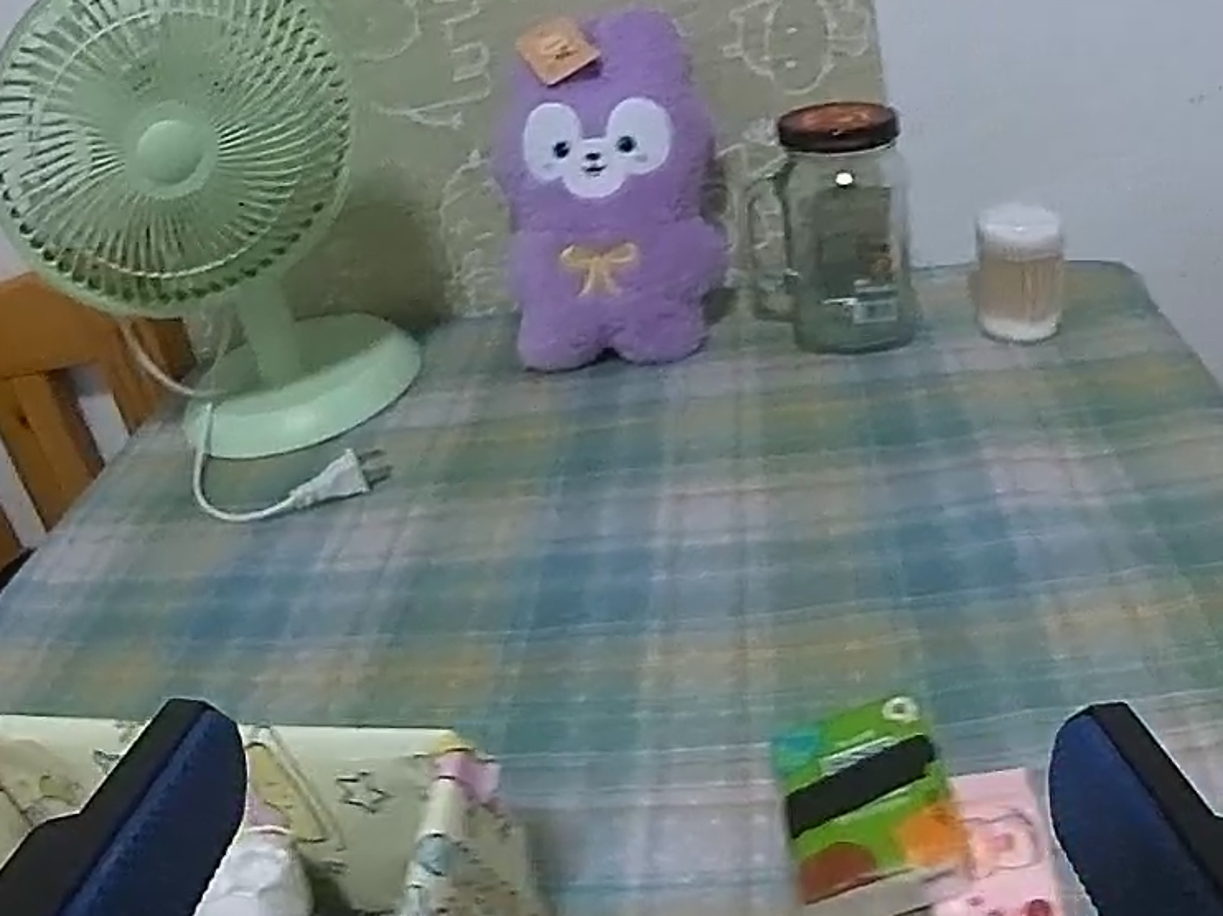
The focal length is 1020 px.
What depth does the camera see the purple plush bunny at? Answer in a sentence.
It's 59.4cm away.
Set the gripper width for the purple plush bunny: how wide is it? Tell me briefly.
About 12.3cm, judging by the image.
